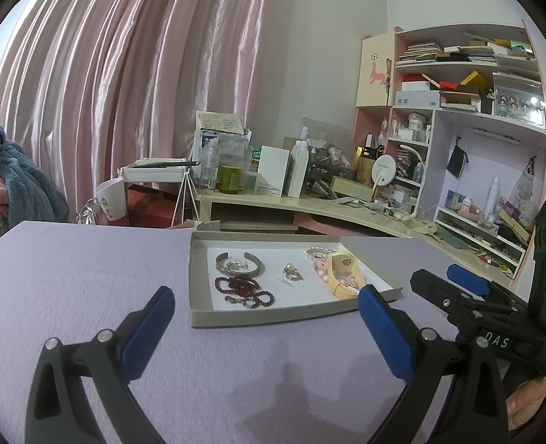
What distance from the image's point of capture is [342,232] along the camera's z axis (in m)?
0.813

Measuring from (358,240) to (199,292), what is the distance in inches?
16.20

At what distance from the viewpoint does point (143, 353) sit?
61mm

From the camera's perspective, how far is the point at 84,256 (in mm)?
254

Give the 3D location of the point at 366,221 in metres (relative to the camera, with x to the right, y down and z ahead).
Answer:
(0.350, -0.002, 0.790)

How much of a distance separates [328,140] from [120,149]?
108.0 centimetres

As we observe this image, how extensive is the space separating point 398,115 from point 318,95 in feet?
1.534

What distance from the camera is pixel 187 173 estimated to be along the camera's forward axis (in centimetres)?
62.2

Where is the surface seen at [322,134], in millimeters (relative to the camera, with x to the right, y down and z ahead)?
(281, -492, 1170)

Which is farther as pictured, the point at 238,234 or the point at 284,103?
the point at 284,103

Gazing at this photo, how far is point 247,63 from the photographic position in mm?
873

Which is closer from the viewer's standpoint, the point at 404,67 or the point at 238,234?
the point at 238,234

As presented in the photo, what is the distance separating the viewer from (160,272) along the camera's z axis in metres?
0.277

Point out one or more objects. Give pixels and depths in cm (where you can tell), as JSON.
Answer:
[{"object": "shallow grey cardboard tray", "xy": [268, 314], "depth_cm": 21.9}, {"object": "cluttered cream desk", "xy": [286, 202], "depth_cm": 83.9}, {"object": "lilac table mat", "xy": [86, 272], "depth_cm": 22.4}, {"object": "silver cuff bangle", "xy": [240, 270]}, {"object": "yellow watch strap", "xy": [344, 276]}]

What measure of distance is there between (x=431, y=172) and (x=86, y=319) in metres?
1.240

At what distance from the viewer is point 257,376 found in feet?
0.529

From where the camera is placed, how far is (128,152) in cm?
84.5
